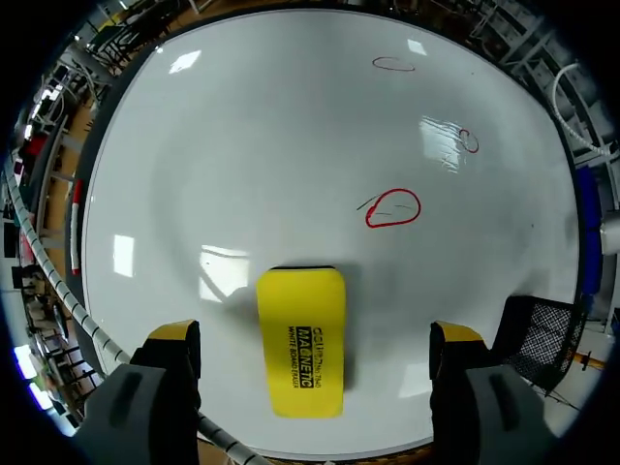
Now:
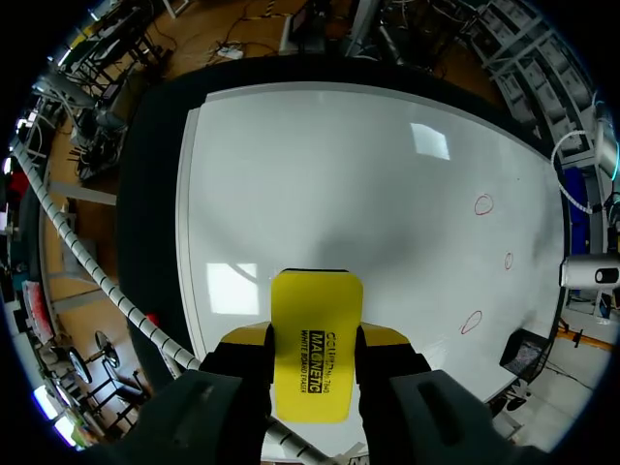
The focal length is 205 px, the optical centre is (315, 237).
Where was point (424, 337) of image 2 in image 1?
[266, 197]
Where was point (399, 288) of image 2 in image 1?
[231, 118]
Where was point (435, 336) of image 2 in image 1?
[291, 203]
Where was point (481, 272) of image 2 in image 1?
[398, 125]
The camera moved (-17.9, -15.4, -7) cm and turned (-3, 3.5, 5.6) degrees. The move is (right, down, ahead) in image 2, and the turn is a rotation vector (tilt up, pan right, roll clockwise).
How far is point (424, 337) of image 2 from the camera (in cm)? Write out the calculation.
Match in image 1: (266, 197)
Lens distortion: too large to triangulate
Estimated depth ≈ 20.3 cm
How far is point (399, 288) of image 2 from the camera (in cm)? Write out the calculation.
Match in image 1: (231, 118)
Lens distortion: too large to triangulate
Estimated depth ≈ 20.1 cm
